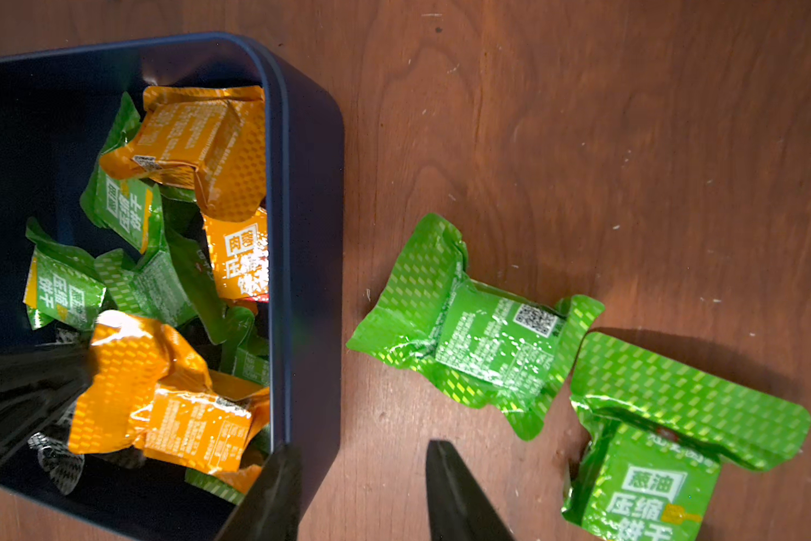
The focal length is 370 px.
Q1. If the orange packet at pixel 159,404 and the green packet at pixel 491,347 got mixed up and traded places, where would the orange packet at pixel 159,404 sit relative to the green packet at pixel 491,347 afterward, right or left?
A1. right

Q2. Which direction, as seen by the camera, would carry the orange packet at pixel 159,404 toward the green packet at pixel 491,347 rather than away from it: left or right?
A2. right

